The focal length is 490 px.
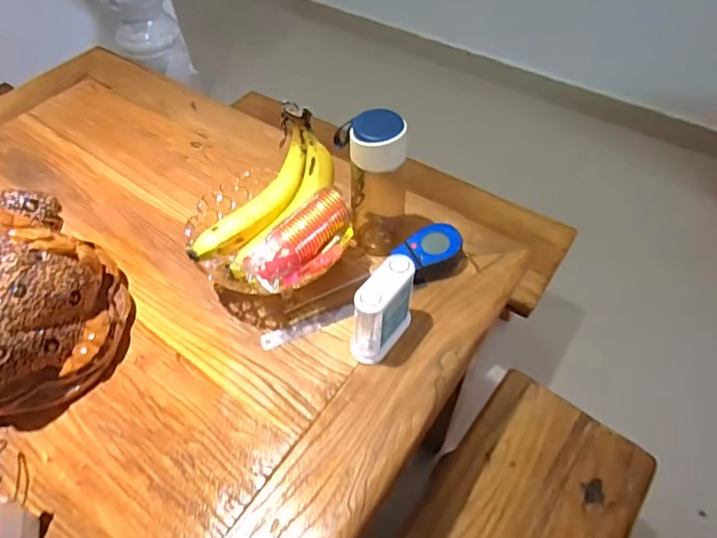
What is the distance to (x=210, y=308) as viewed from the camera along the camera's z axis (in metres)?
0.626

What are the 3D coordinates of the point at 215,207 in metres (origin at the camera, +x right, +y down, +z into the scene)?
(-0.186, -0.079, 0.634)

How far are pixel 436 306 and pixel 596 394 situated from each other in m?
1.068

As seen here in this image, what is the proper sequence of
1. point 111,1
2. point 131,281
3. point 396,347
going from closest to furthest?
point 396,347, point 131,281, point 111,1

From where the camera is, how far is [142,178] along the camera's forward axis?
77.6 cm

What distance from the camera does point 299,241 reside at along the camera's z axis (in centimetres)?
55.6

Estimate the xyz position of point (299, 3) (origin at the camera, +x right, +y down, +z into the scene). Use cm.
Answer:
(-31.1, -140.2, 258.6)

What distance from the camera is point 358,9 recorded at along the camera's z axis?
2.643 metres

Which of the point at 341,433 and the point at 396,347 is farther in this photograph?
the point at 396,347

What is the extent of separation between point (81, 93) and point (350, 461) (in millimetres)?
835

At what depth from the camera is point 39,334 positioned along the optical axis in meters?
0.496

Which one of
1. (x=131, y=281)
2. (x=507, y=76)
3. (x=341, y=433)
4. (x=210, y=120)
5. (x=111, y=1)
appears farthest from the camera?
(x=507, y=76)

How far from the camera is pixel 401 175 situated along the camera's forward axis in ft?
3.743

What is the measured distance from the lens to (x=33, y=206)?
571 millimetres

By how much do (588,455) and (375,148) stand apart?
61.3 cm

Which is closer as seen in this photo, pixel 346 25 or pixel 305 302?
pixel 305 302

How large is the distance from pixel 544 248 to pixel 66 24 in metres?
2.156

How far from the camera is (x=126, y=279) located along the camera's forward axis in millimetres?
651

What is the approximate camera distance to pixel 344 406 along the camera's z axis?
545 millimetres

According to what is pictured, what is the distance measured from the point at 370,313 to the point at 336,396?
0.407 ft

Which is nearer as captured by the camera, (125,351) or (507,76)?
(125,351)

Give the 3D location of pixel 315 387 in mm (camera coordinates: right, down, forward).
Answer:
(-50, 136, 560)

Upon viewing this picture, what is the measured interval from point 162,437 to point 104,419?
7.2 cm
